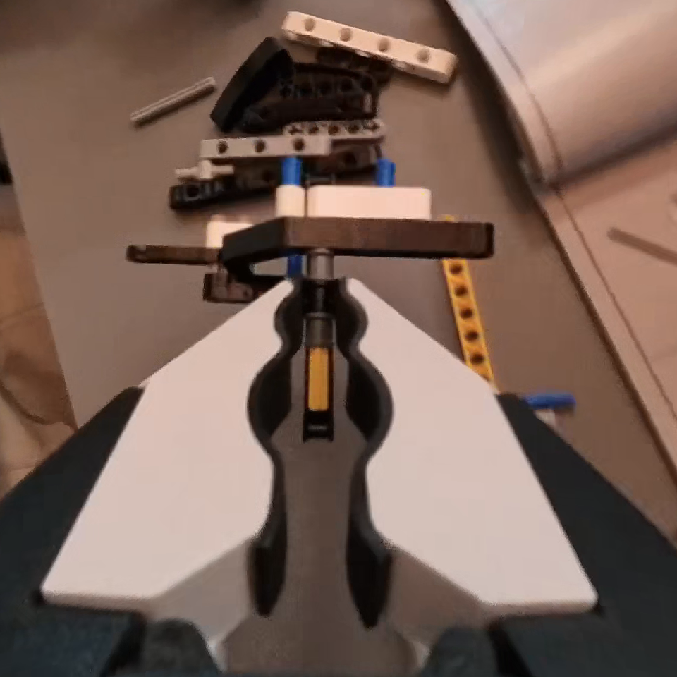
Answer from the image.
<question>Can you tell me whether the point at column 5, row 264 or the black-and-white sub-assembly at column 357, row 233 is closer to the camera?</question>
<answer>the black-and-white sub-assembly at column 357, row 233</answer>
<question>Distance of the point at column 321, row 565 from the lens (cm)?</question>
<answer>20.4 centimeters</answer>
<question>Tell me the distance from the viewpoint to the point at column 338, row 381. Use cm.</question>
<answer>20.6 centimeters</answer>
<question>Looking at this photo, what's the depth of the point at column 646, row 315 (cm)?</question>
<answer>18.5 centimeters</answer>
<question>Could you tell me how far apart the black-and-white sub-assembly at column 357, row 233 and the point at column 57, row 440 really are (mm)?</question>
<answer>237 millimeters</answer>
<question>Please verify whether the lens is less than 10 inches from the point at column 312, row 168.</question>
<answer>yes</answer>
